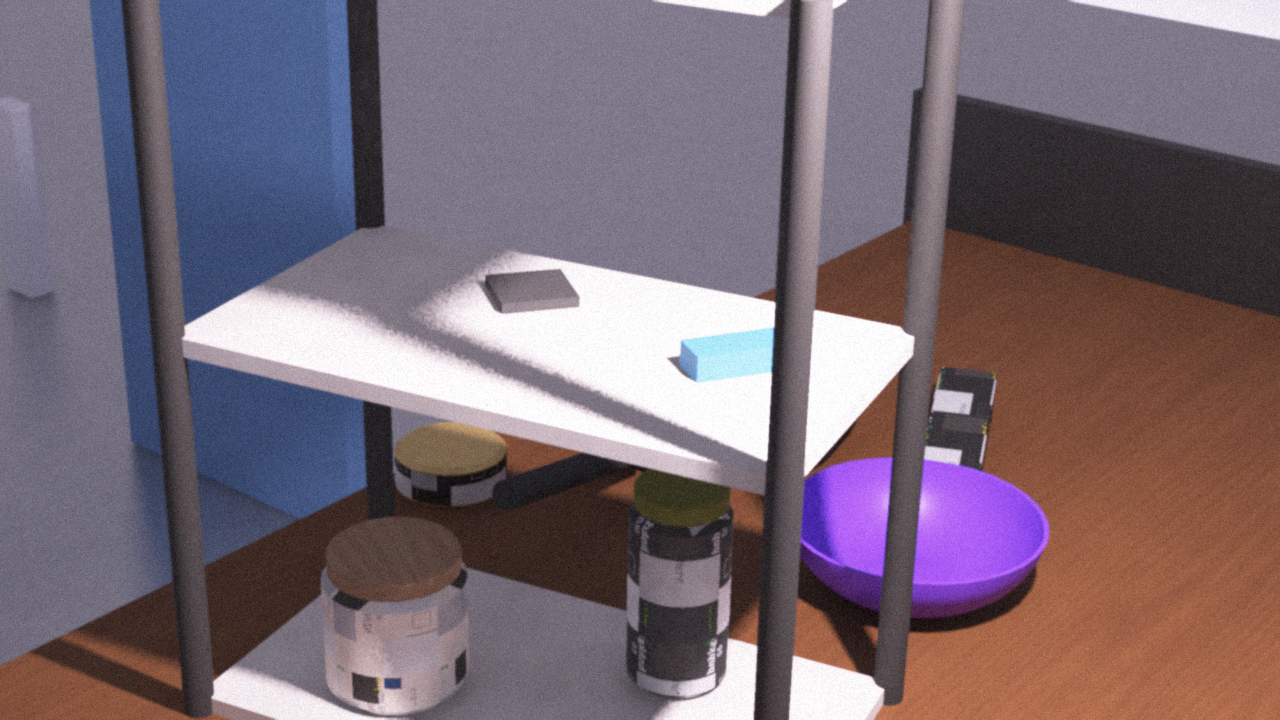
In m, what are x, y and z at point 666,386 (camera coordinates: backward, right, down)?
(-1.073, 0.014, 0.014)

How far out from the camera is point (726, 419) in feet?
3.401

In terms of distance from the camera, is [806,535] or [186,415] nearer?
[186,415]

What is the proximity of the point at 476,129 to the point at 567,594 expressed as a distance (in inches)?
136.26

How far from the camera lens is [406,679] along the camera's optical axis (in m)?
1.188

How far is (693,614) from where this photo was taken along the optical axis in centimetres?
119.7

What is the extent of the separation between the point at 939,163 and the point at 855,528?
400 millimetres

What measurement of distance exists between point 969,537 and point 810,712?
255 millimetres

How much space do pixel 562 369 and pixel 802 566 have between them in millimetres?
378

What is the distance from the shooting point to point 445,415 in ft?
3.461

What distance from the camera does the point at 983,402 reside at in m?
1.575

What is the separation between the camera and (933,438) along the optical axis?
1514 millimetres

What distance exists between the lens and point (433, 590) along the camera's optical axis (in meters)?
1.177

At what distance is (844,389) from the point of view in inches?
42.28

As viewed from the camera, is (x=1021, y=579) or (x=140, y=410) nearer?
(x=1021, y=579)

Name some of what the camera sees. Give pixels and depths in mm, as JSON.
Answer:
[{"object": "bowl", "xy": [950, 537], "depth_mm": 1421}]

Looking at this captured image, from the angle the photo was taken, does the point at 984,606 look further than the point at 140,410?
No

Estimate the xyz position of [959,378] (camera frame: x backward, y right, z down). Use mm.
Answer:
(-1617, 263, 15)
